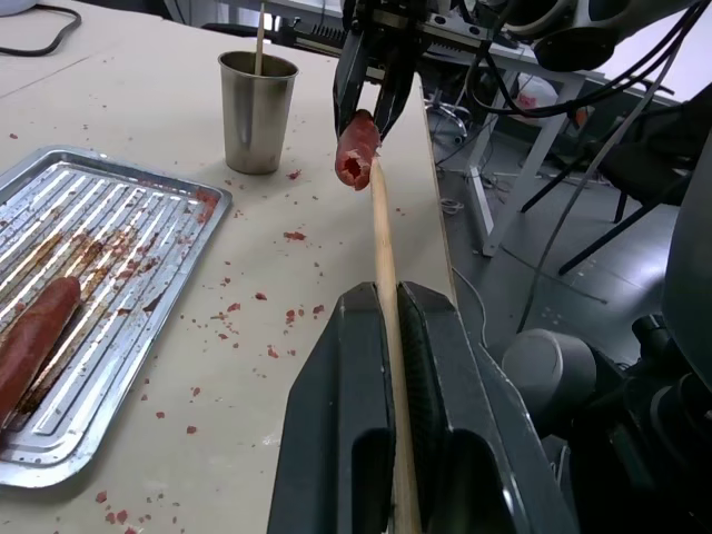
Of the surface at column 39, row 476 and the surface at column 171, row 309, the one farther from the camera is the surface at column 171, row 309.
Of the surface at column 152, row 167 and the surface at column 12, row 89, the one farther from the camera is the surface at column 12, row 89.
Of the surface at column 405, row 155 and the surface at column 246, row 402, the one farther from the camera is the surface at column 405, row 155.
